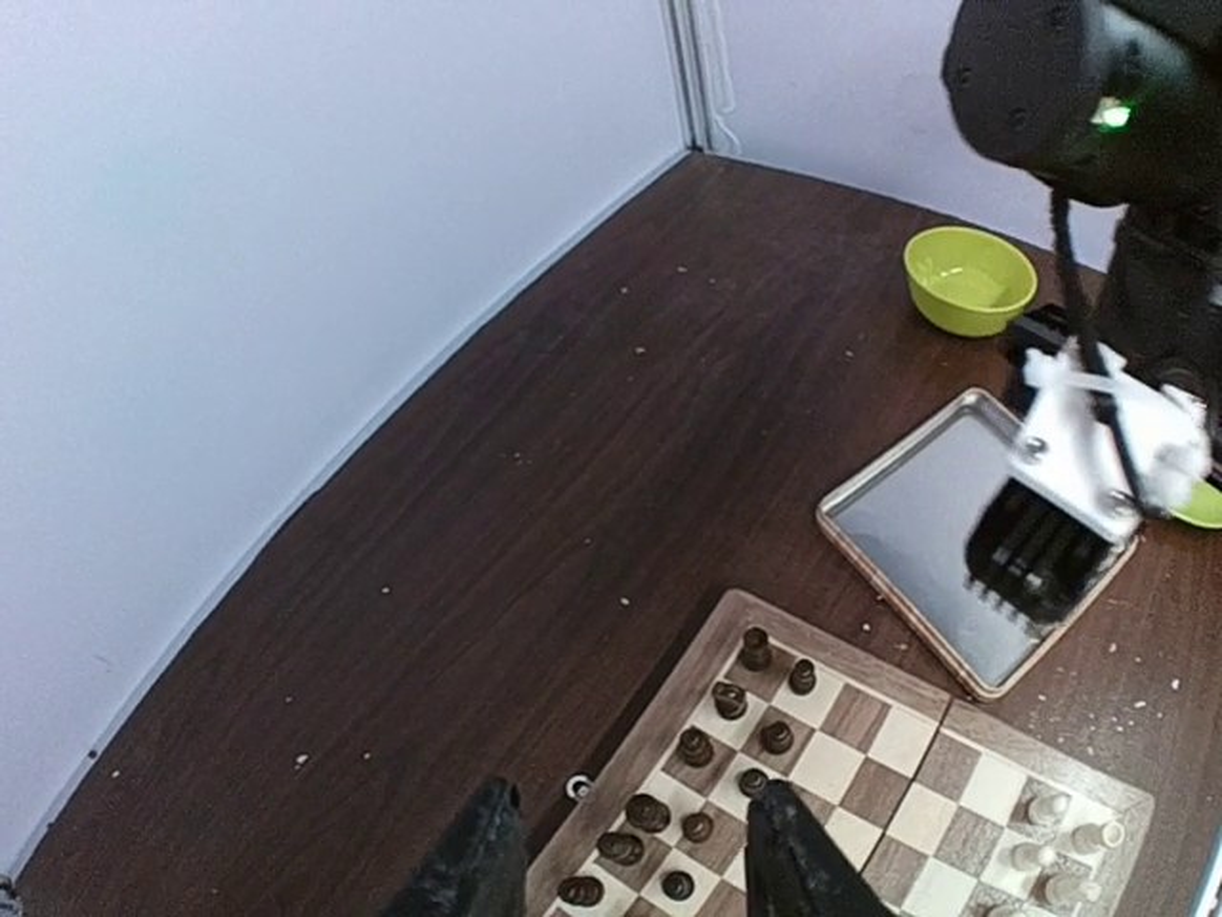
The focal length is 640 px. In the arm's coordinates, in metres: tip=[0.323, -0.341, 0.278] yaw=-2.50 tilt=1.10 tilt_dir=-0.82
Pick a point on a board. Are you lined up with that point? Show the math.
Board: pixel (909, 774)
Going straight down, the gripper lands at: (729, 873)
Gap right in the image: about 0.096 m
Gap up in the image: about 0.040 m
Image right, in the arm's axes = (cos(yaw), sin(yaw)) = (cos(-2.50), sin(-2.50)) = (-0.801, -0.598)
Image up, in the arm's axes = (-sin(yaw), cos(yaw)) = (0.598, -0.801)
Move = gap right * image right + gap up * image up = 0.096 * (-0.801, -0.598) + 0.040 * (0.598, -0.801) = (-0.053, -0.089) m
New position = tip + move = (0.323, -0.341) + (-0.053, -0.089) = (0.270, -0.430) m
Distance to move = sqrt((-0.053)^2 + (-0.089)^2) = 0.104 m
Lined up (within 0.02 m)? 0.104 >= 0.02, so no
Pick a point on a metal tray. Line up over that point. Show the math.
Metal tray: pixel (902, 516)
Going straight down, the gripper lands at: (729, 873)
Gap right in the image: about 0.127 m
Gap up in the image: about 0.211 m
Image right, in the arm's axes = (cos(yaw), sin(yaw)) = (cos(-2.50), sin(-2.50)) = (-0.801, -0.598)
Image up, in the arm's axes = (-sin(yaw), cos(yaw)) = (0.598, -0.801)
Move = gap right * image right + gap up * image up = 0.127 * (-0.801, -0.598) + 0.211 * (0.598, -0.801) = (0.024, -0.245) m
New position = tip + move = (0.323, -0.341) + (0.024, -0.245) = (0.347, -0.586) m
Distance to move = sqrt(0.024^2 + (-0.245)^2) = 0.246 m
Already lined up (within 0.02 m)? 0.246 >= 0.02, so no
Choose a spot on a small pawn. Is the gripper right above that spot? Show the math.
Small pawn: pixel (1066, 889)
Going straight down, the gripper lands at: (729, 873)
Gap right in the image: about 0.175 m
Gap up in the image: about -0.038 m
Image right, in the arm's axes = (cos(yaw), sin(yaw)) = (cos(-2.50), sin(-2.50)) = (-0.801, -0.598)
Image up, in the arm's axes = (-sin(yaw), cos(yaw)) = (0.598, -0.801)
Move = gap right * image right + gap up * image up = 0.175 * (-0.801, -0.598) + (-0.038) * (0.598, -0.801) = (-0.163, -0.074) m
New position = tip + move = (0.323, -0.341) + (-0.163, -0.074) = (0.160, -0.415) m
Distance to move = sqrt((-0.163)^2 + (-0.074)^2) = 0.179 m
Lined up (within 0.02 m)? 0.179 >= 0.02, so no
